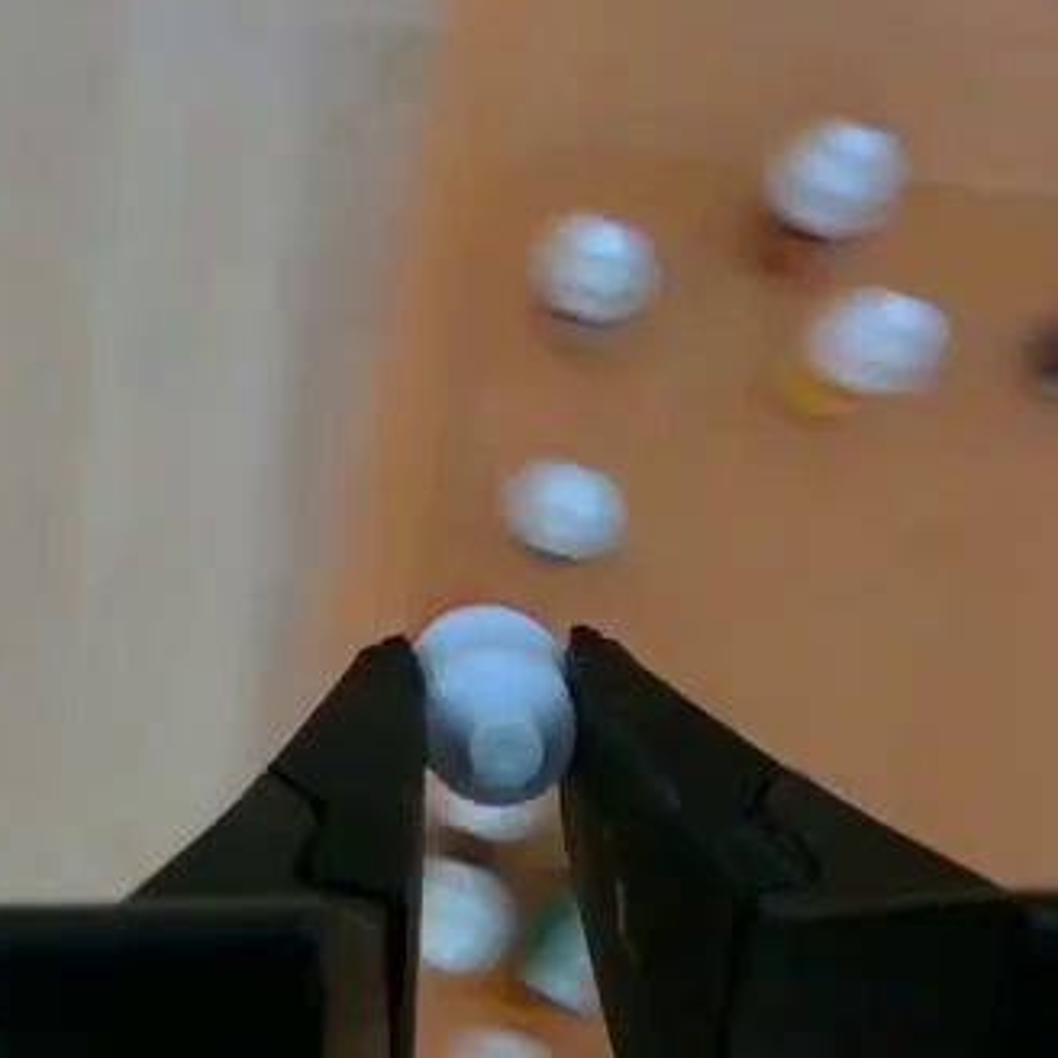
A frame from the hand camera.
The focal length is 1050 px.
For the small bottle at (875, 343), the width is 2.0 cm.
The estimated depth of the tiny white-topped bottle at (598, 262) from the camera is 19.7 cm.
Between the small bottle at (875, 343) and the tiny white-topped bottle at (598, 262), the distance is 5.3 cm.
The distance between the lens and the small bottle at (875, 343) is 19.2 cm.
